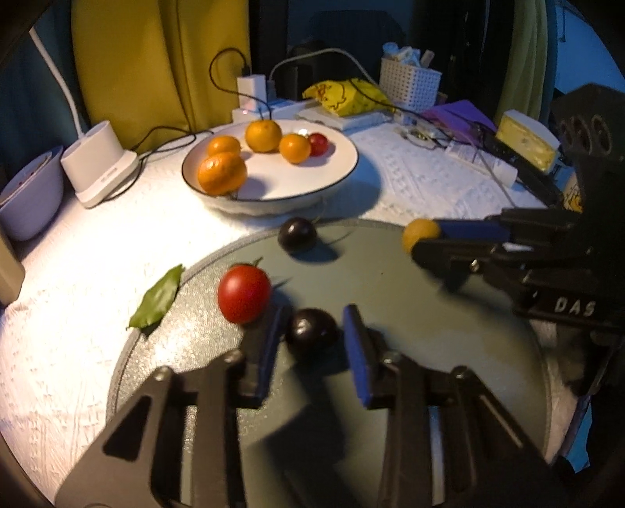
Prompt: 2 inches wide hole, the red tomato at [243, 293] pass or not
(Y/N)
Response: Y

Prompt: Before I pick it up, is the dark cherry at [297, 234] wider than 2 inches? (Y/N)
Response: N

Prompt: How far are the red tomato at [243, 293] and the round grey mat at [390, 281] from each other? No need to be exact.
Response: 4 inches

Prompt: What distance separates the red tomato at [243, 293] from the camera? No need to be exact.
Response: 5 inches

Prompt: What's the camera's distance to the green leaf at [158, 299]? No need to be exact.
Response: 5 inches

Prompt: Pick the nearer of the dark cherry at [297, 234] and the small orange fruit at [420, 233].
Response: the small orange fruit

